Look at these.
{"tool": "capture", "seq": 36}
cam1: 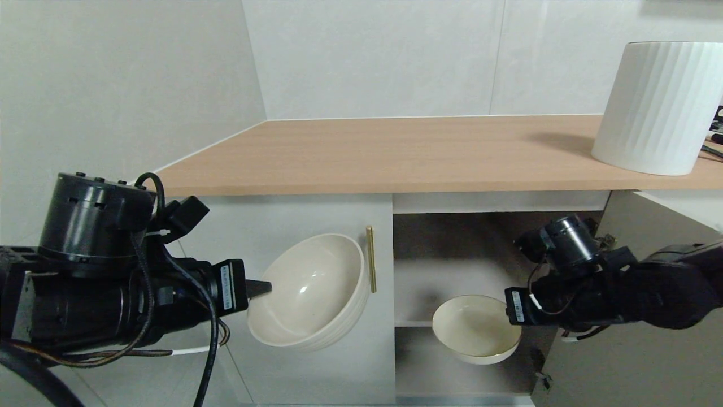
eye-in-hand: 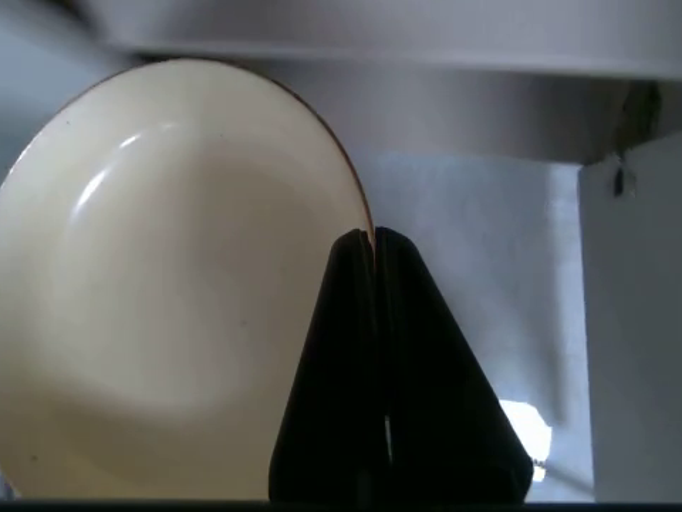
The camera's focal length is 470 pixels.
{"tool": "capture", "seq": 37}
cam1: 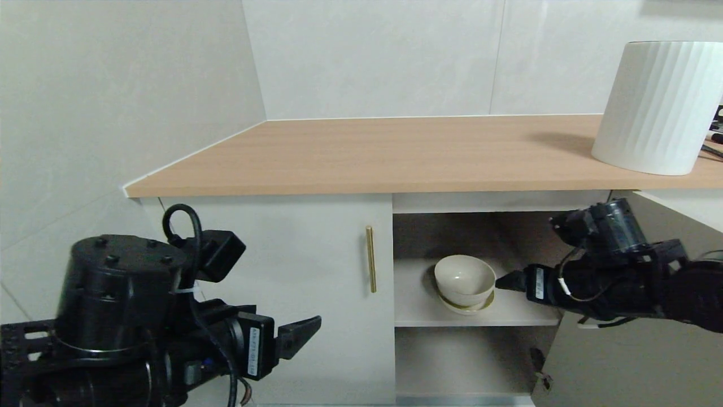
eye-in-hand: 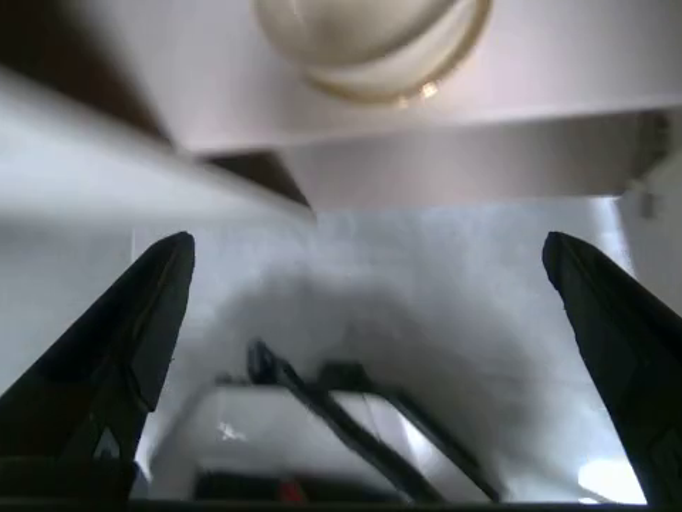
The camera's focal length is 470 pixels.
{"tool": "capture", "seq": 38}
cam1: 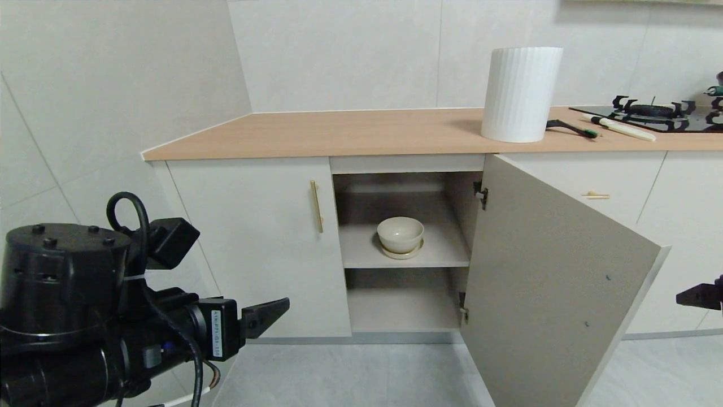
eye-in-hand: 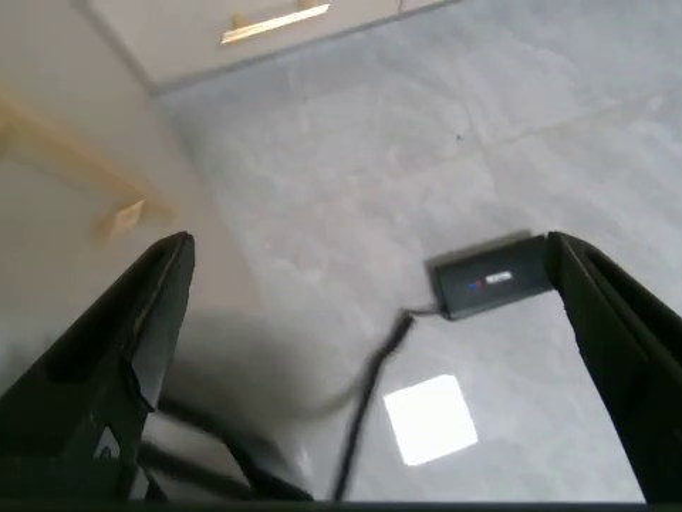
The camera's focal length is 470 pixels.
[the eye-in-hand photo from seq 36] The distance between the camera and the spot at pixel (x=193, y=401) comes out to 18.5 cm.
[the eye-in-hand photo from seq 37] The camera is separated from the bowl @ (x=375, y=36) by 30.2 cm.
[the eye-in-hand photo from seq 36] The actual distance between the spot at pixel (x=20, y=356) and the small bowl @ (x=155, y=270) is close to 6.3 cm.
